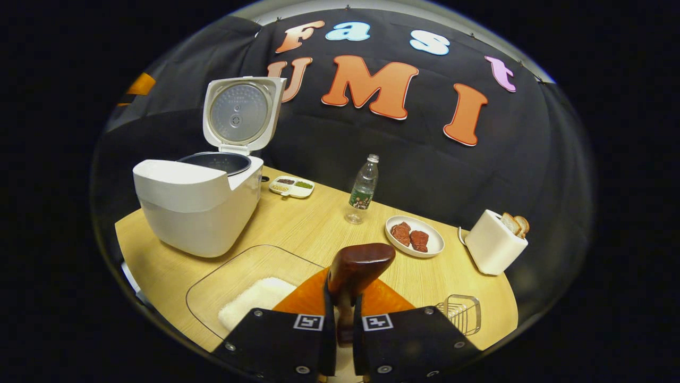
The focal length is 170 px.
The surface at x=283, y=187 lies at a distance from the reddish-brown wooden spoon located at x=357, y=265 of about 0.58 m.
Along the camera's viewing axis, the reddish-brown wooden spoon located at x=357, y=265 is 0.08 m out.
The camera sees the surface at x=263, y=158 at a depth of 0.81 m.
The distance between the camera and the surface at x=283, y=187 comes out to 0.61 m.
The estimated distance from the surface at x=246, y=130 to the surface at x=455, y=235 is 0.77 m.
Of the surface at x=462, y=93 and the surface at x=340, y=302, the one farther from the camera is the surface at x=462, y=93.
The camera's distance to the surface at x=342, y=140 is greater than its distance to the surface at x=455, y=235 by 0.15 m.
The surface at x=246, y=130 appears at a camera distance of 0.36 m.
